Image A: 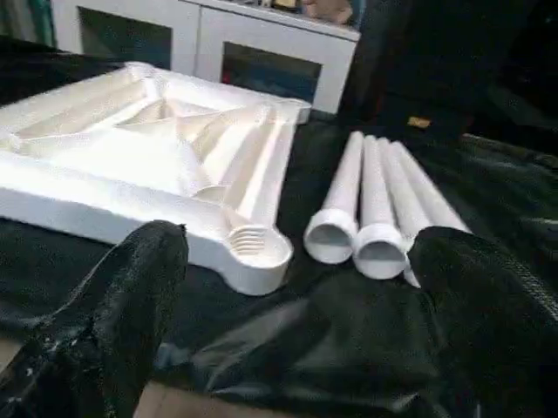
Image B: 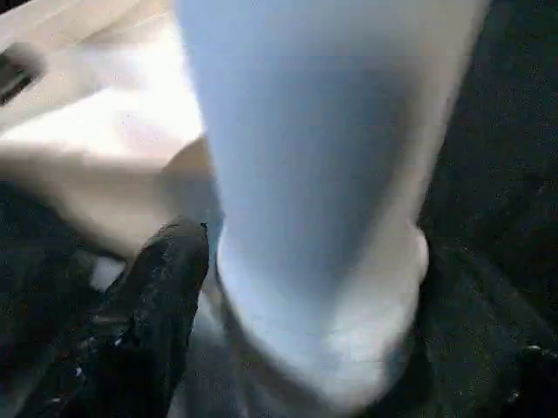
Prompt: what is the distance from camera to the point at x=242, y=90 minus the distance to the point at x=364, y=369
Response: approximately -30mm

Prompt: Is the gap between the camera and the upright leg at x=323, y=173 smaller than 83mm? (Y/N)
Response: Y

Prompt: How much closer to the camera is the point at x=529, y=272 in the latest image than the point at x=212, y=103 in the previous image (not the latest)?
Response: 602mm

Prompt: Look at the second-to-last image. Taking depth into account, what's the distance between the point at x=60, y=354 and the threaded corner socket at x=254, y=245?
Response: approximately 290mm

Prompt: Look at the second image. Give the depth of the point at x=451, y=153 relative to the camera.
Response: approximately 211mm

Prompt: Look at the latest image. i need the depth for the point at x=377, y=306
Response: approximately 76mm

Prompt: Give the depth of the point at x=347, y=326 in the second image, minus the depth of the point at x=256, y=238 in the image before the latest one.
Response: -263mm

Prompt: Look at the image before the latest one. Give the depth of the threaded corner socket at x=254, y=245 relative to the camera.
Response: approximately 340mm

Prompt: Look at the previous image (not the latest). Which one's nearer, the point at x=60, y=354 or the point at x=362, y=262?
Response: the point at x=60, y=354

